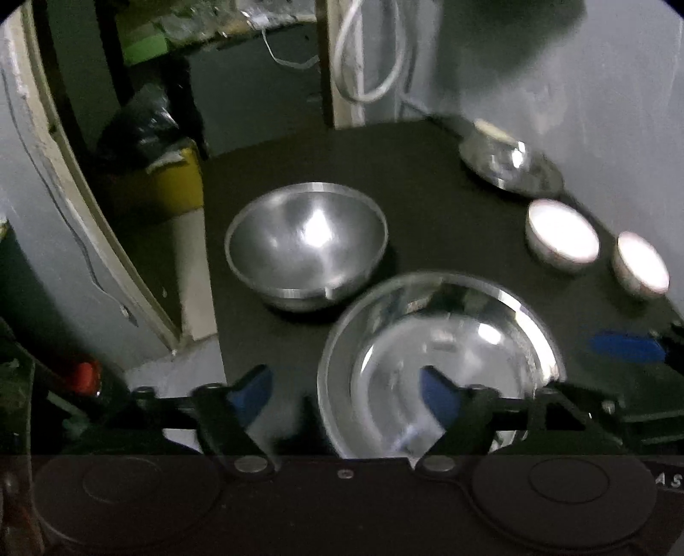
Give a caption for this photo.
A robot gripper reaches over a dark table with metal and ceramic-looking dishes.
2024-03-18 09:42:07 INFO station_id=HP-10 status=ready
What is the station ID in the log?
The station ID is HP-10.
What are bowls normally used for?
Bowls are normally used for holding, mixing or serving food.
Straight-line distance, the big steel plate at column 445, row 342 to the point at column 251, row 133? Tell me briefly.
Roughly 1.091 metres in a straight line.
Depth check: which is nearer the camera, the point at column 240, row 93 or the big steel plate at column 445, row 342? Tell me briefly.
The big steel plate at column 445, row 342 is closer.
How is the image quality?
Dim and slightly blurry
